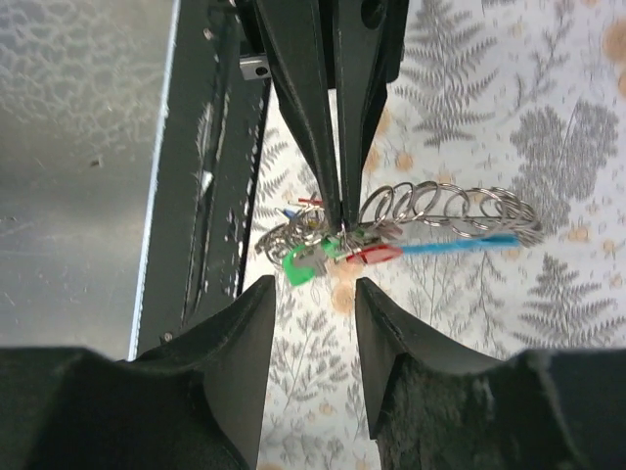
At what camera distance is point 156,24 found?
455mm

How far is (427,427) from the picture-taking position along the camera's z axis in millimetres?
60

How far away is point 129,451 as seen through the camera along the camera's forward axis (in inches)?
1.70

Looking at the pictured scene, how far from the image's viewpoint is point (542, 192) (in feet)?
1.17

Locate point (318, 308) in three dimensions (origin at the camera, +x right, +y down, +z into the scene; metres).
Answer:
(0.002, 0.074, 0.409)

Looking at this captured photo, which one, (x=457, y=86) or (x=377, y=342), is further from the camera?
(x=457, y=86)

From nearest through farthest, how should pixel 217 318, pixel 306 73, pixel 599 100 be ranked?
pixel 217 318 < pixel 306 73 < pixel 599 100

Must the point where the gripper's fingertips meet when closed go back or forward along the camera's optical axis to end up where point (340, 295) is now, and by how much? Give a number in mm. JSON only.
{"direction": "forward", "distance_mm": 254}

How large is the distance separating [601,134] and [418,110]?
16.6 centimetres

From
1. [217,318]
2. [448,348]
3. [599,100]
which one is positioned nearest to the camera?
[448,348]

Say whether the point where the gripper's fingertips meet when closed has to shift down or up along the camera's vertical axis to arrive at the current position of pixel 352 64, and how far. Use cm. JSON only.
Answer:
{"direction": "up", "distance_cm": 7.9}

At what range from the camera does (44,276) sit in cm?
49.4

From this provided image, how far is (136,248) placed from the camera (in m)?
0.46

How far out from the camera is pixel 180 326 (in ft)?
1.46

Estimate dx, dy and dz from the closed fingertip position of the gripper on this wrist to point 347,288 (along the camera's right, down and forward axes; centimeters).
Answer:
(3.3, 3.2, 25.2)

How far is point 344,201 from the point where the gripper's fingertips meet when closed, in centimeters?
3.6

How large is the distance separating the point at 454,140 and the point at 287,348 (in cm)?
27.6

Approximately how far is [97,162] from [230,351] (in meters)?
0.49

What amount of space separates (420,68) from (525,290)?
0.24 meters

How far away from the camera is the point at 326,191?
0.496 feet

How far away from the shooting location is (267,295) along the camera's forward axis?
12.7 centimetres

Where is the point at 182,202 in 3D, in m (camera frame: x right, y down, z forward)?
(-0.156, -0.043, 0.444)

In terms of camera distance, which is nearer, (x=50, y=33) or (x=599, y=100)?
(x=599, y=100)

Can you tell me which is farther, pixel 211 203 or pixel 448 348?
pixel 211 203

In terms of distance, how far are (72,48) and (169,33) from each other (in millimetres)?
142

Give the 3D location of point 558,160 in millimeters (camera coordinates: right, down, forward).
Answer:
(226, -74, 355)

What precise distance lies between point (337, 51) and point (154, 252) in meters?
0.39
